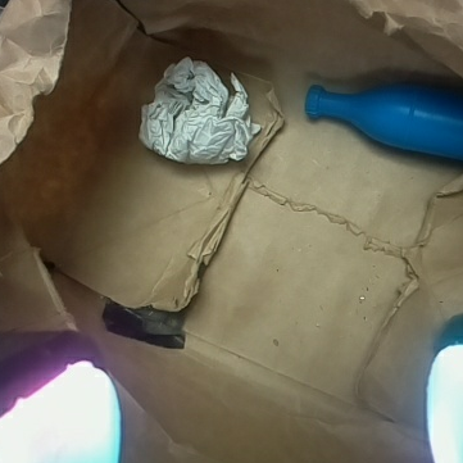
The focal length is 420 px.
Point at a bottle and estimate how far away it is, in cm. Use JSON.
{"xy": [423, 125], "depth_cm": 21.0}
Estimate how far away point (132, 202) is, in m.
0.253
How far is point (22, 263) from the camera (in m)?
0.155
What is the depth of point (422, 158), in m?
0.235
